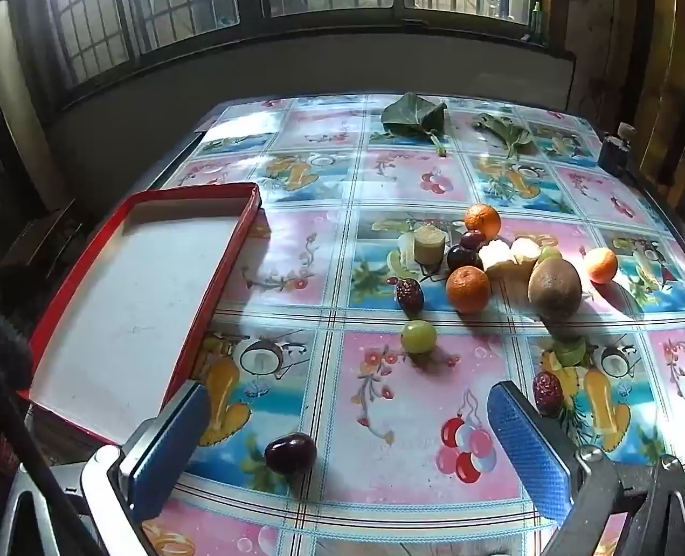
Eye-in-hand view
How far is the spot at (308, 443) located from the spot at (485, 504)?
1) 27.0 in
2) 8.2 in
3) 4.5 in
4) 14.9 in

3

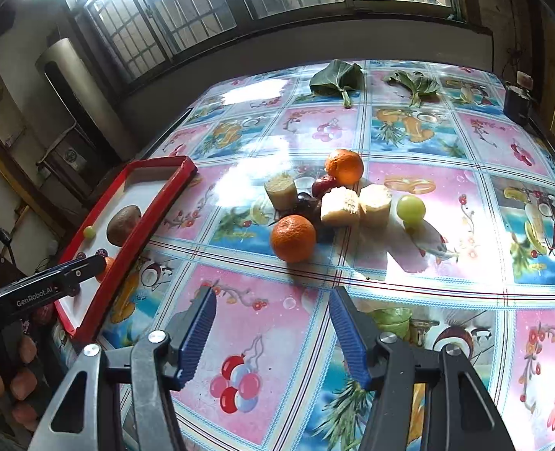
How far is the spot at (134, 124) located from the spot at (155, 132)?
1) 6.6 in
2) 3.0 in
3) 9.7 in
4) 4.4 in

3

